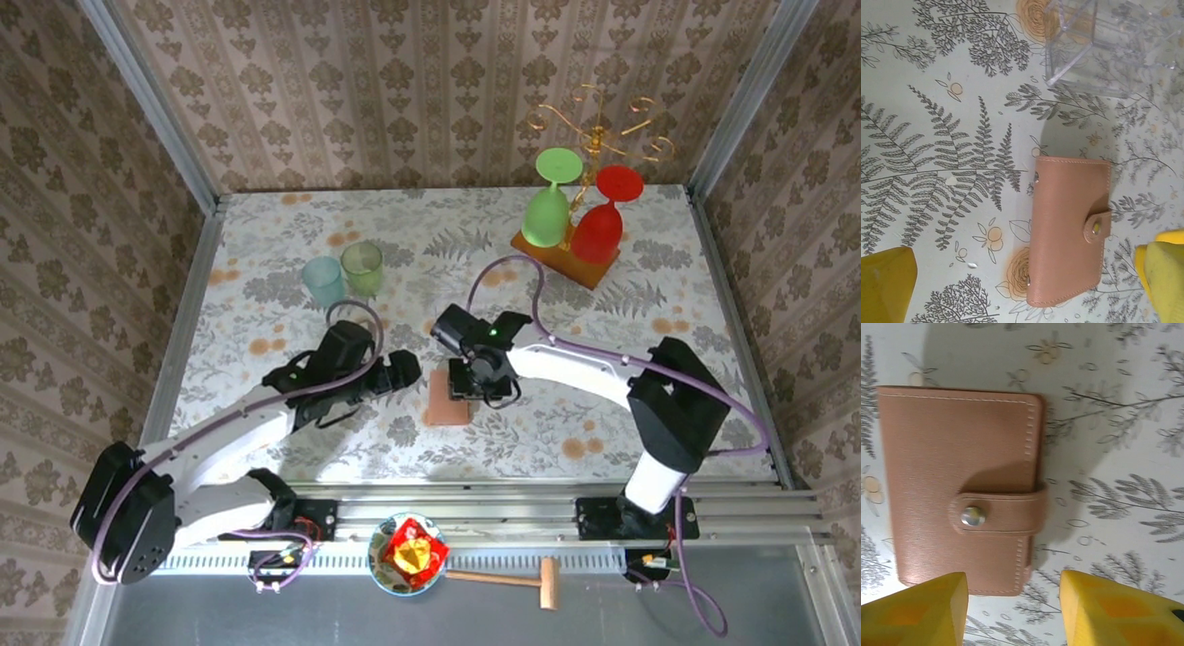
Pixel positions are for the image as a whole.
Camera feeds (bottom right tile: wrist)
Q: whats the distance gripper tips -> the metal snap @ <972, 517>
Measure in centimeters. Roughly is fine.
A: 4cm.
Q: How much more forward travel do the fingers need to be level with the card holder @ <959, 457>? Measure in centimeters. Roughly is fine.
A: 4cm.
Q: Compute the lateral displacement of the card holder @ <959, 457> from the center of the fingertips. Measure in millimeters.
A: 23mm left.
